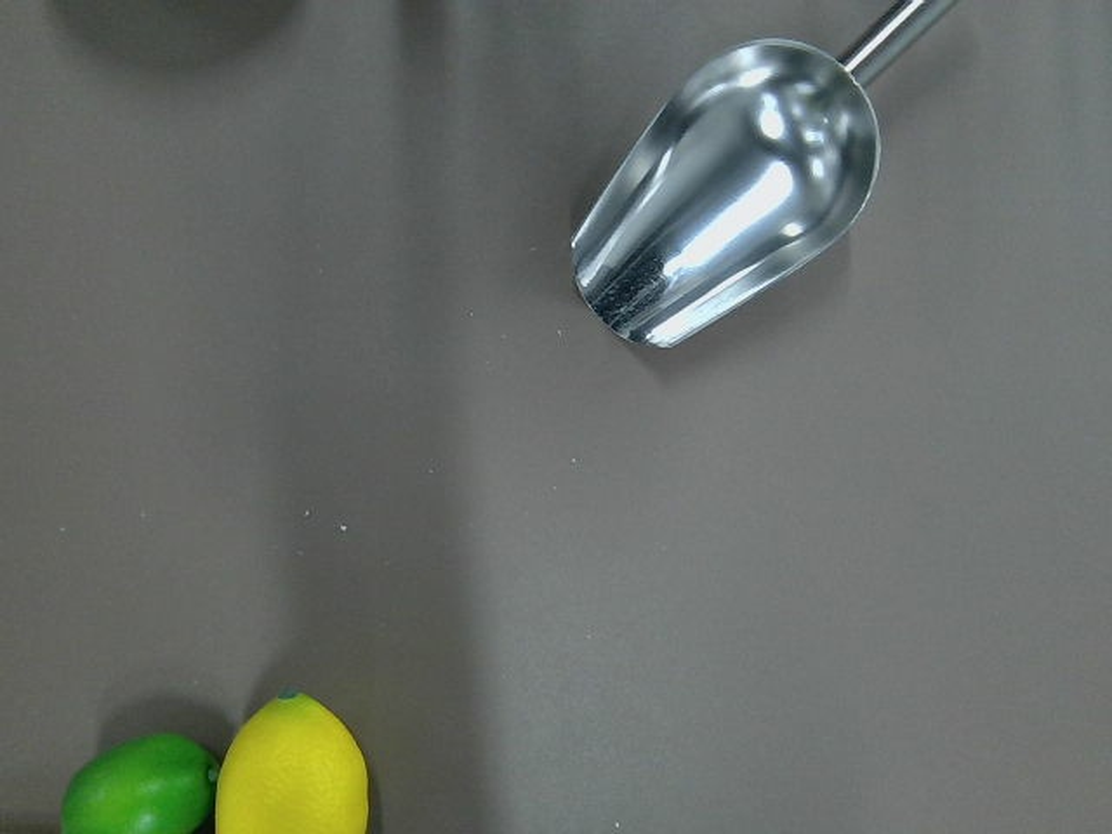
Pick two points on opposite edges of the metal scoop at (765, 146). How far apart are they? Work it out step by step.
Real span ≈ 9.5 cm
Endpoints: (694, 75), (846, 227)
Apparent span = √((846 - 694)² + (227 - 75)²) = 215 px
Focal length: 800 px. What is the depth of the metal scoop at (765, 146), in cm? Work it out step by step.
Depth = focal length · real span / apparent span = 800 · 9.5 / 215 = 35.3 cm
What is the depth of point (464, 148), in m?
0.391
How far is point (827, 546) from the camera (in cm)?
38.9
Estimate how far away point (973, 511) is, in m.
0.387
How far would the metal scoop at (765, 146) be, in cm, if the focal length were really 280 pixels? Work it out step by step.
Depth = focal length · real span / apparent span = 280 · 9.5 / 215 = 12.4 cm
